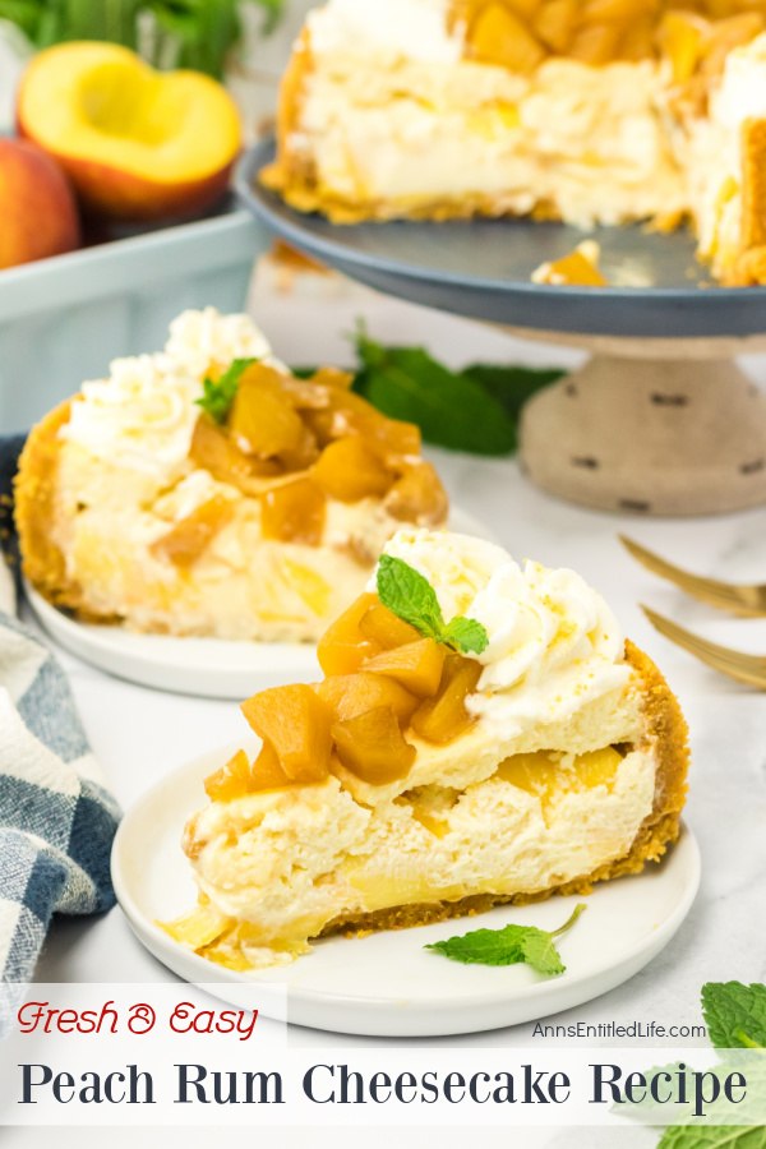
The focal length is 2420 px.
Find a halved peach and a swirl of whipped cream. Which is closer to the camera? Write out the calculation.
Halved peach: at (129, 129), depth ≈ 95.3 cm
Swirl of whipped cream: at (522, 627), depth ≈ 59.4 cm
Compare the depths: 59.4 < 95.3
Answer: swirl of whipped cream
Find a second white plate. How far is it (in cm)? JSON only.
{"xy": [398, 958], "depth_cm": 58.5}
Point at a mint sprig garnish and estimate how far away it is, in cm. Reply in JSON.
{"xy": [510, 946], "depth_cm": 58.0}
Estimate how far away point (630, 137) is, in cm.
92.7
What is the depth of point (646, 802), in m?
0.610
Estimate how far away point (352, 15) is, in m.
0.914
